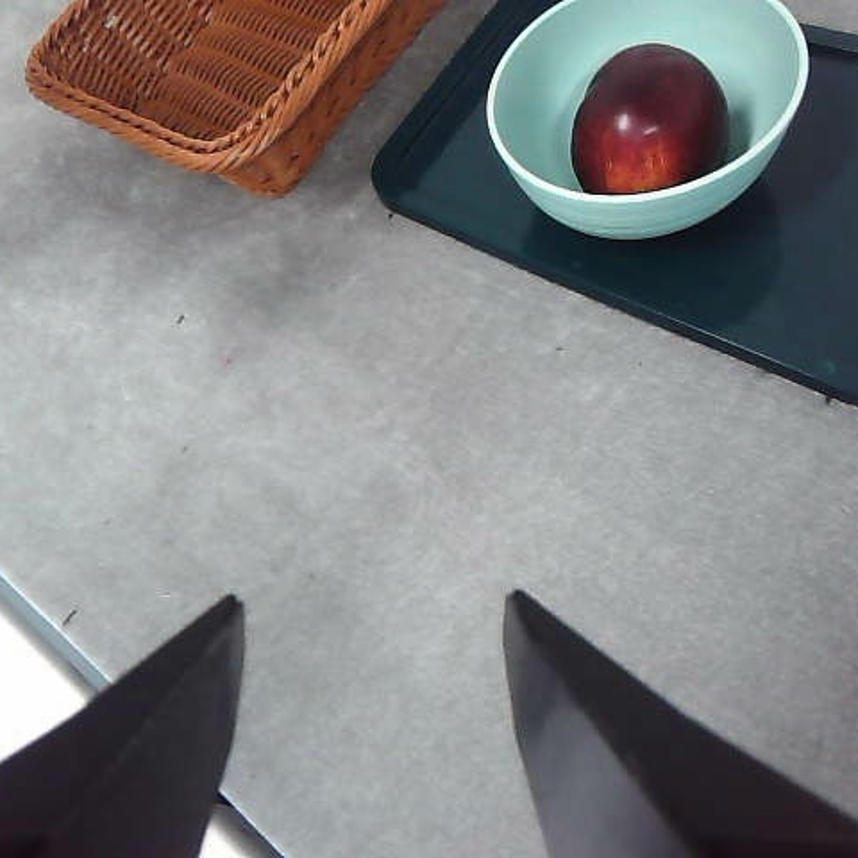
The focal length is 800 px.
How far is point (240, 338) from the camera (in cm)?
40.5
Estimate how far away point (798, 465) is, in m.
0.296
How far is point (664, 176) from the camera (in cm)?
31.8
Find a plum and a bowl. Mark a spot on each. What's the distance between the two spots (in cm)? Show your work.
Plum: pixel (651, 118), depth: about 31.4 cm
Bowl: pixel (535, 152), depth: about 35.8 cm
Difference across the image: about 3.6 cm
Depth difference = 35.8 - 31.4 = 4.4 cm
Distance = sqrt(difference across the image^2 + depth difference^2) = sqrt(3.6^2 + 4.4^2) = 5.7 cm
